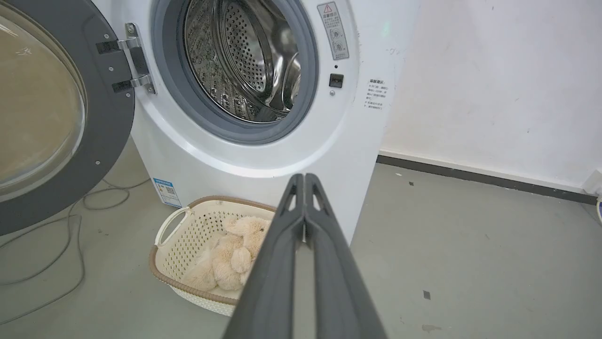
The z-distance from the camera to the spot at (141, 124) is 56.4 cm.
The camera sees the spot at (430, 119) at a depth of 86.5 cm.
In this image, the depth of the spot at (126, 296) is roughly 55.1 cm.
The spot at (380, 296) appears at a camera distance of 57.9 cm.
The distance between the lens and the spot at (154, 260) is 47.3 cm.
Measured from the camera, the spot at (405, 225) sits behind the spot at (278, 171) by 23.0 cm.
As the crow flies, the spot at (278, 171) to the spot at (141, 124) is 36.1 cm.
